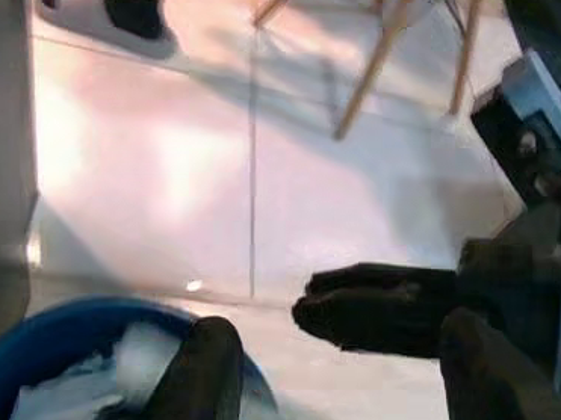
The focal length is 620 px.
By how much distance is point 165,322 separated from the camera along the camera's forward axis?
59.2 cm

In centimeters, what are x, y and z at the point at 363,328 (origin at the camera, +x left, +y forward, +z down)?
(-3.2, 23.7, 4.6)

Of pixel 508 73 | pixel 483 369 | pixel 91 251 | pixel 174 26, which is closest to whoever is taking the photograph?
pixel 483 369

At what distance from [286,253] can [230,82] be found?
372 mm

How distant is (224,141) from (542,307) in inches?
35.94

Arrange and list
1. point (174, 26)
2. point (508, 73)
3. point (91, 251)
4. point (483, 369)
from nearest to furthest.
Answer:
point (483, 369) < point (508, 73) < point (91, 251) < point (174, 26)

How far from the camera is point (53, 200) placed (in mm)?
916

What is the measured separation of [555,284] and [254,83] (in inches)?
40.84

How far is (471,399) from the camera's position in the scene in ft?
0.272

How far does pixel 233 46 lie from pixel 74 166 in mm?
444

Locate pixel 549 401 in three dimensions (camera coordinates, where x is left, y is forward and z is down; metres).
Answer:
(-0.033, 0.072, 0.023)

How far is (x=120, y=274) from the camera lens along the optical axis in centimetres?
88.6

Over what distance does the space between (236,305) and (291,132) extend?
390 mm

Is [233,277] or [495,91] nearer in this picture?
[495,91]

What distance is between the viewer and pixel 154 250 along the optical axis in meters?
0.927

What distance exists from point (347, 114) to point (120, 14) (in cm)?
44.0

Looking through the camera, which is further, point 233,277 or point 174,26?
point 174,26

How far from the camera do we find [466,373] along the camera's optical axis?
8.6 cm

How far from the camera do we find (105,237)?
91.1cm

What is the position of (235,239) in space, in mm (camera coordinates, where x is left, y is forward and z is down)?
(72, 985, 47)

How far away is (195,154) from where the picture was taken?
1.056 m

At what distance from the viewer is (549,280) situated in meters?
0.216

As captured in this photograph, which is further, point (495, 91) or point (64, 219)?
point (64, 219)
